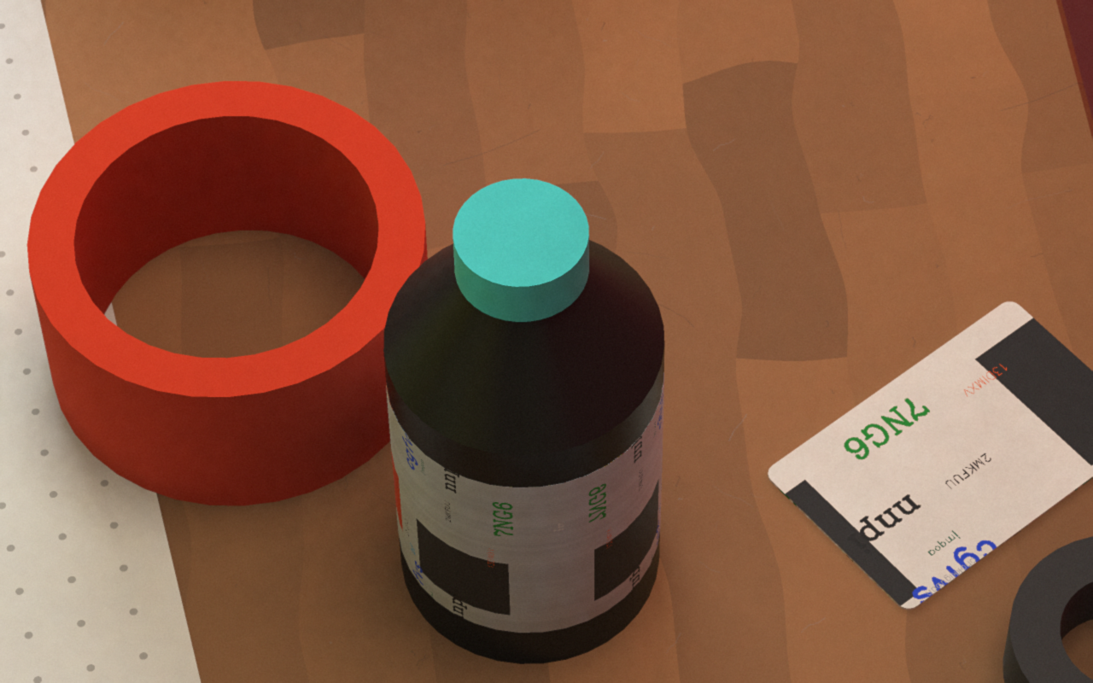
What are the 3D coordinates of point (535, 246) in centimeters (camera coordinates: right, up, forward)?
(-0.2, 2.1, 79.3)

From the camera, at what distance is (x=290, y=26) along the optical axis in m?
1.004

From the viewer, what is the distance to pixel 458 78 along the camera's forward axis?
3.256 ft

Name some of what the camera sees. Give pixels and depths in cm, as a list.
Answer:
- bottle [526,430]: 80.8 cm

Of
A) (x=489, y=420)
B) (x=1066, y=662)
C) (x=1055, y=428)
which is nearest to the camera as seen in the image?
(x=489, y=420)

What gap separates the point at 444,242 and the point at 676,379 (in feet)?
0.247

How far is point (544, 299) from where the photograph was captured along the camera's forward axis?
0.792 m

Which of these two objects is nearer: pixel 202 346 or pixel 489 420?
pixel 489 420

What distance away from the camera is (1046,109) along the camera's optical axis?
0.984 m

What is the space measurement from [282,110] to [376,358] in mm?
76

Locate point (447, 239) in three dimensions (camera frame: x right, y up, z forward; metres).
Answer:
(-0.026, 0.027, 0.960)

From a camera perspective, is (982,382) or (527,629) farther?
(982,382)

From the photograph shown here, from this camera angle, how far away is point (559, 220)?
31.39 inches

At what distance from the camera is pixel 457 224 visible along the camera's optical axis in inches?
31.38

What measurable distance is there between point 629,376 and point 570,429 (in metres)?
0.019

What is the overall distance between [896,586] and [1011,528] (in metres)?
0.034

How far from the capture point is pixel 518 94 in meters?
0.989

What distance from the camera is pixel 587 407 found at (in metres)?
0.809
